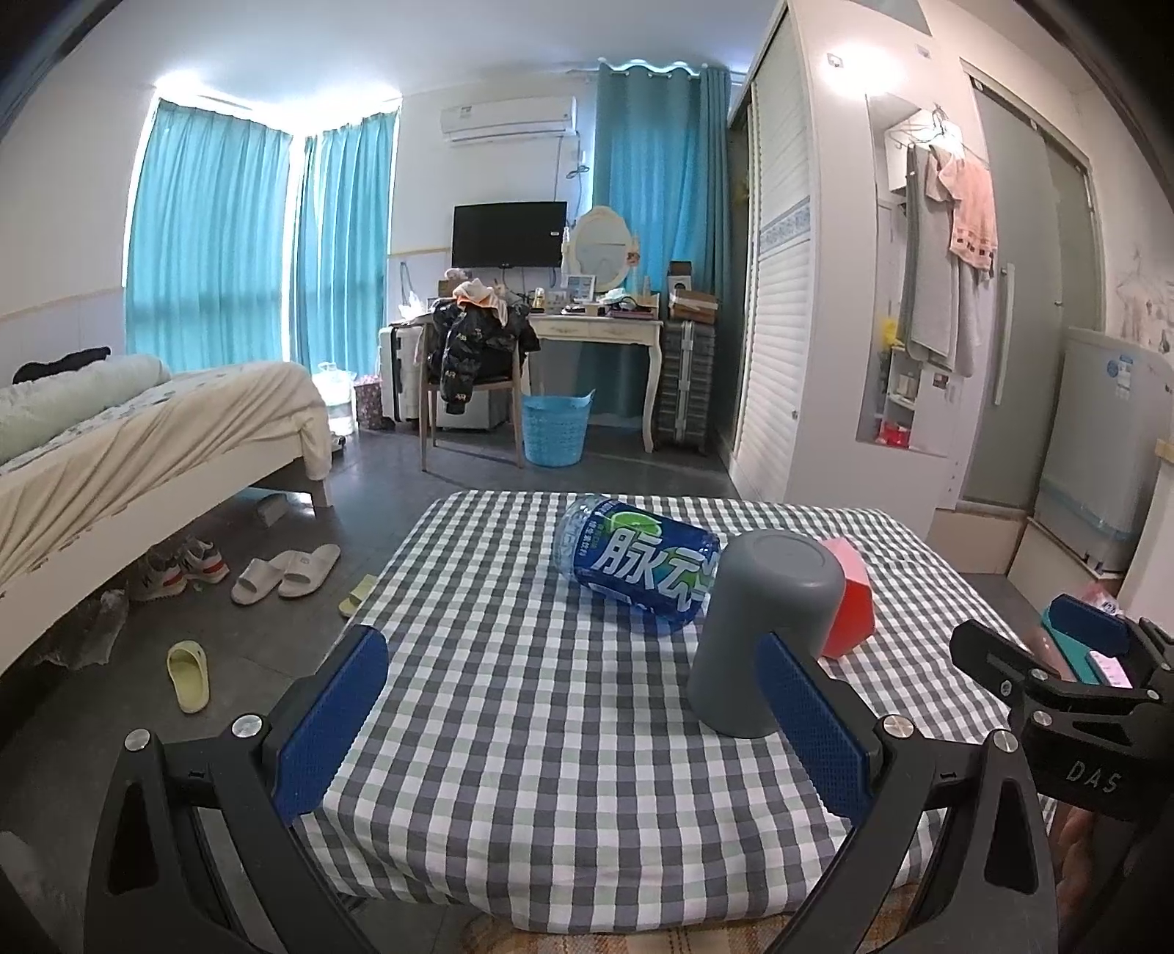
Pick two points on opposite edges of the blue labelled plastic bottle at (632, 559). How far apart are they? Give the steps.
True size ≈ 6.5 cm
Edge pixels: (615, 599), (652, 513)
Size in pixels = √((652 - 615)² + (599 - 513)²) = 94 px
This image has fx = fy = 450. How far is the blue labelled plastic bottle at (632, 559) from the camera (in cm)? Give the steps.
Distance from the camera = focal length · true size / size in pixels = 450 · 6.5 / 94 = 31.1 cm
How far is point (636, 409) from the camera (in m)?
2.642
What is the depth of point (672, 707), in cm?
23.6
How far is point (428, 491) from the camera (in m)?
1.806
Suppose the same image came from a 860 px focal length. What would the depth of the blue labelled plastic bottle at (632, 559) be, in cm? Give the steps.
Distance from the camera = focal length · true size / size in pixels = 860 · 6.5 / 94 = 59.5 cm
